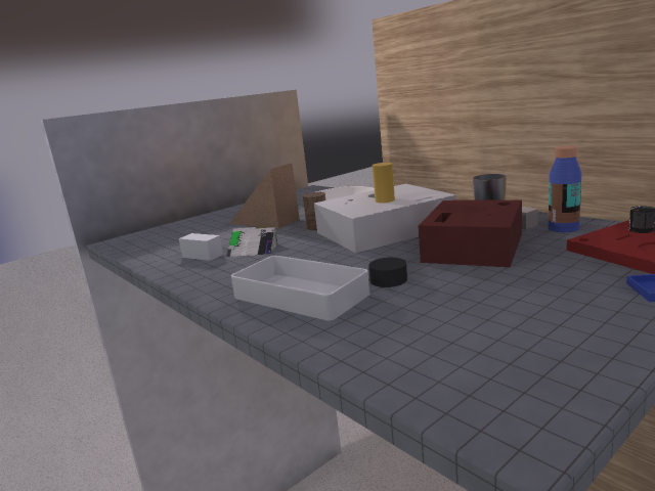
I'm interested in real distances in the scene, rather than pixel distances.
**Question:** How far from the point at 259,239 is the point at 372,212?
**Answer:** 7.9 inches

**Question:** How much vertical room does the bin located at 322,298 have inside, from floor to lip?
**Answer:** 1.1 inches

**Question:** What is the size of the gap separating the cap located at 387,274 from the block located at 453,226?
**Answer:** 1.9 inches

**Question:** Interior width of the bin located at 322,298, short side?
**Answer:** 3.2 inches

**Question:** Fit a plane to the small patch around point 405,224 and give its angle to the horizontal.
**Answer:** 90 degrees

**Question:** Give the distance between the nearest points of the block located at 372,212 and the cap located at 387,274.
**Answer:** 4.2 inches

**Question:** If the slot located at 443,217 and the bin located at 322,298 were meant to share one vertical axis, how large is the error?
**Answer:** 9.2 inches

